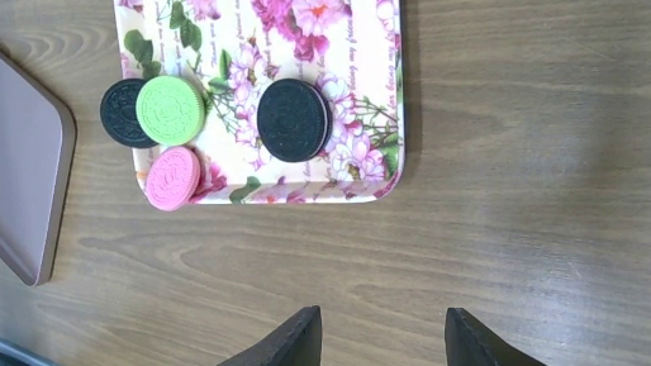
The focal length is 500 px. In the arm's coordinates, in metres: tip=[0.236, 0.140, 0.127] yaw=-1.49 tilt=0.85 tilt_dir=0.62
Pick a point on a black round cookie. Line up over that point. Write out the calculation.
Black round cookie: at (293, 110)
Going straight down, the gripper lands at: (498, 236)
Offset right in the picture ≈ -0.112 m
Offset up in the picture ≈ 0.064 m
Picture right, in the arm's axes = (cos(yaw), sin(yaw)) = (cos(-1.49), sin(-1.49)) = (0.081, -0.997)
Picture up, in the arm's axes = (-sin(yaw), cos(yaw)) = (0.997, 0.081)
Move = offset right × picture right + offset up × picture up = -0.112 × (0.081, -0.997) + 0.064 × (0.997, 0.081) = (0.055, 0.117) m
Target = tip + move = (0.236, 0.140) + (0.055, 0.117) = (0.291, 0.257) m
Distance to move = √(0.055² + 0.117²) = 0.129 m
Lined up already (within 0.02 m)? 0.129 ≥ 0.02, so no
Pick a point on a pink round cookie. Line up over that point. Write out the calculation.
Pink round cookie: at (174, 174)
Going straight down, the gripper lands at: (498, 236)
Offset right in the picture ≈ -0.214 m
Offset up in the picture ≈ 0.027 m
Picture right, in the arm's axes = (cos(yaw), sin(yaw)) = (cos(-1.49), sin(-1.49)) = (0.081, -0.997)
Picture up, in the arm's axes = (-sin(yaw), cos(yaw)) = (0.997, 0.081)
Move = offset right × picture right + offset up × picture up = -0.214 × (0.081, -0.997) + 0.027 × (0.997, 0.081) = (0.010, 0.216) m
Target = tip + move = (0.236, 0.140) + (0.010, 0.216) = (0.246, 0.356) m
Distance to move = √(0.010² + 0.216²) = 0.216 m
Lined up already (within 0.02 m)? 0.216 ≥ 0.02, so no
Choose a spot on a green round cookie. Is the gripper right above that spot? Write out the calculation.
Green round cookie: at (169, 103)
Going straight down, the gripper lands at: (498, 236)
Offset right in the picture ≈ -0.211 m
Offset up in the picture ≈ 0.073 m
Picture right, in the arm's axes = (cos(yaw), sin(yaw)) = (cos(-1.49), sin(-1.49)) = (0.081, -0.997)
Picture up, in the arm's axes = (-sin(yaw), cos(yaw)) = (0.997, 0.081)
Move = offset right × picture right + offset up × picture up = -0.211 × (0.081, -0.997) + 0.073 × (0.997, 0.081) = (0.056, 0.216) m
Target = tip + move = (0.236, 0.140) + (0.056, 0.216) = (0.292, 0.356) m
Distance to move = √(0.056² + 0.216²) = 0.223 m
Lined up (within 0.02 m)? 0.223 ≥ 0.02, so no
